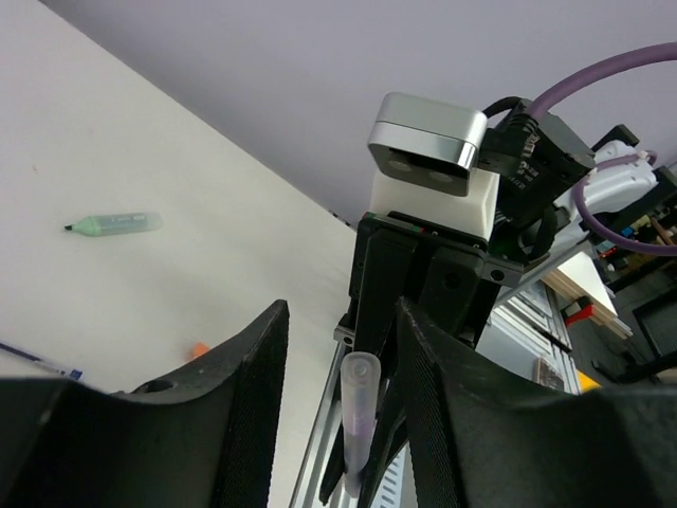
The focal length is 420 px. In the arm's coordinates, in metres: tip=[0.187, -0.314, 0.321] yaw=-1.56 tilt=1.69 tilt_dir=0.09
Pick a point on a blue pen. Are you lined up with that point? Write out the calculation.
Blue pen: at (50, 365)
Where the gripper would land if lowered straight down: below the picture
Error right in the picture ≈ -0.109 m
Error up in the picture ≈ 0.102 m
Picture right, in the arm's axes = (cos(yaw), sin(yaw)) = (cos(-1.56), sin(-1.56)) = (0.011, -1.000)
Picture up, in the arm's axes = (-sin(yaw), cos(yaw)) = (1.000, 0.011)
Move = error right × picture right + error up × picture up = -0.109 × (0.011, -1.000) + 0.102 × (1.000, 0.011) = (0.101, 0.110) m
New position = tip + move = (0.187, -0.314) + (0.101, 0.110) = (0.288, -0.204) m
Distance to move = √(0.101² + 0.110²) = 0.149 m
Lined up (within 0.02 m)? 0.149 ≥ 0.02, so no
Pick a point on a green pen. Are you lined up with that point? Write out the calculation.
Green pen: at (125, 222)
Where the gripper would land if lowered straight down: below the picture
Error right in the picture ≈ -0.117 m
Error up in the picture ≈ 0.281 m
Picture right, in the arm's axes = (cos(yaw), sin(yaw)) = (cos(-1.56), sin(-1.56)) = (0.011, -1.000)
Picture up, in the arm's axes = (-sin(yaw), cos(yaw)) = (1.000, 0.011)
Move = error right × picture right + error up × picture up = -0.117 × (0.011, -1.000) + 0.281 × (1.000, 0.011) = (0.280, 0.120) m
New position = tip + move = (0.187, -0.314) + (0.280, 0.120) = (0.467, -0.194) m
Distance to move = √(0.280² + 0.120²) = 0.305 m
Lined up (within 0.02 m)? 0.305 ≥ 0.02, so no
